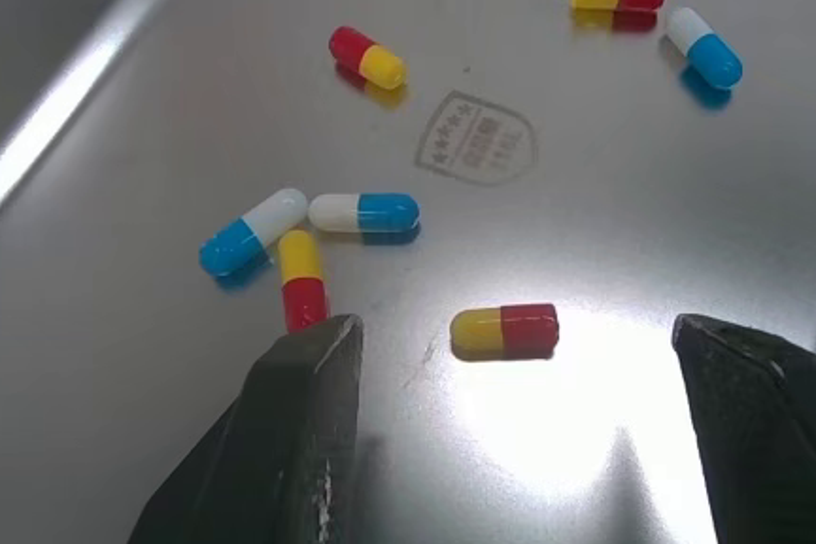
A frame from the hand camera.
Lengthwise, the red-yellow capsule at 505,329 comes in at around 1.8 centimeters.
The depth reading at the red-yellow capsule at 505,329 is 12.8 centimeters.
